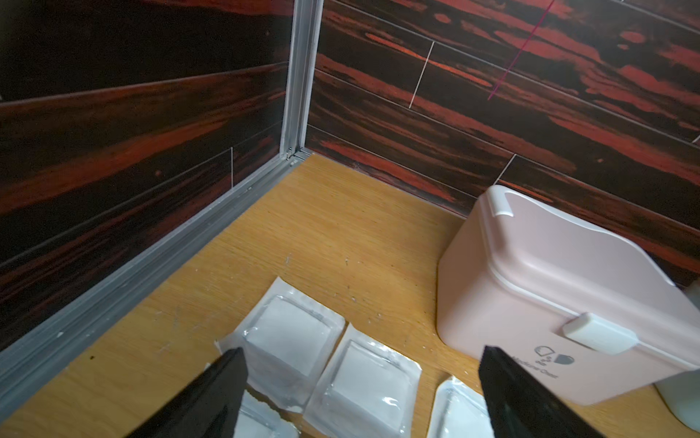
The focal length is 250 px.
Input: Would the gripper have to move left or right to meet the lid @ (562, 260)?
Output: Right
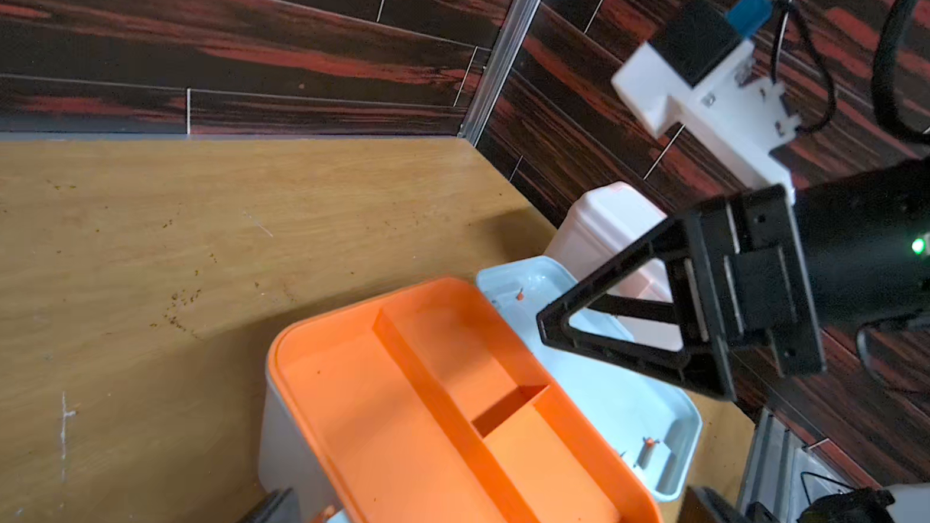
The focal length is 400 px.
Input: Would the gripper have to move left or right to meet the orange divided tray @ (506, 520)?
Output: Right
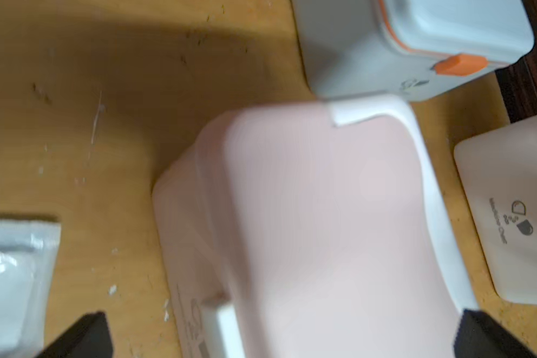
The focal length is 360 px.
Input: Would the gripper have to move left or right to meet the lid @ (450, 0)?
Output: Right
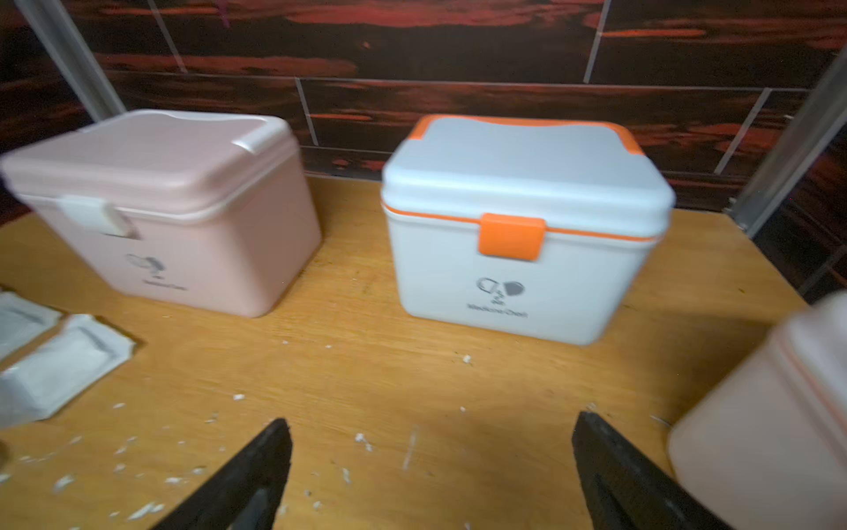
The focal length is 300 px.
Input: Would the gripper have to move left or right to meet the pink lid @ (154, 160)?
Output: Left
